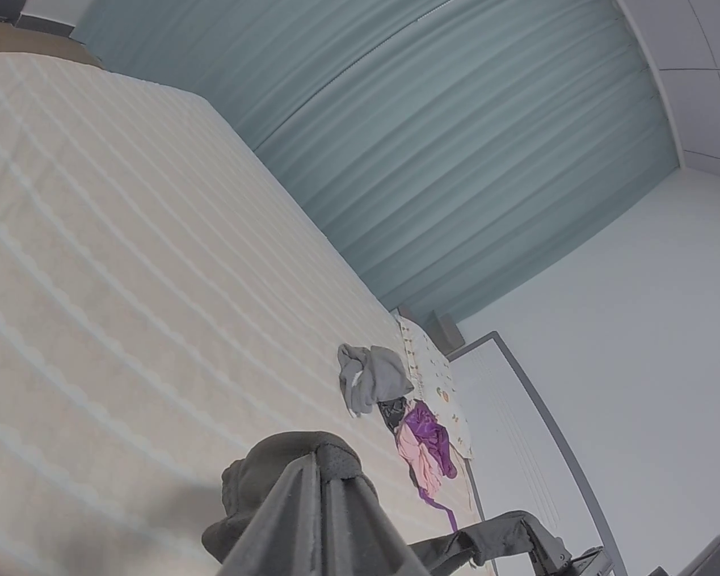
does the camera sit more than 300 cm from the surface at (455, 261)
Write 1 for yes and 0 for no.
0
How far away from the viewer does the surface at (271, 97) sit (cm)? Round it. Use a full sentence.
The surface at (271, 97) appears at a camera distance of 141 cm.
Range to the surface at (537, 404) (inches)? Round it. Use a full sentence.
The surface at (537, 404) lies at roughly 48 in from the camera.
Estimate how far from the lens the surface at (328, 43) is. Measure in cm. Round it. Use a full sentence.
The surface at (328, 43) appears at a camera distance of 130 cm.
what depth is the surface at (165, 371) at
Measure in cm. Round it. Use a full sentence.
The distance between the lens and the surface at (165, 371) is 31 cm.
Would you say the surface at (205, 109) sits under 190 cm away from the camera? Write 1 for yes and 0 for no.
1
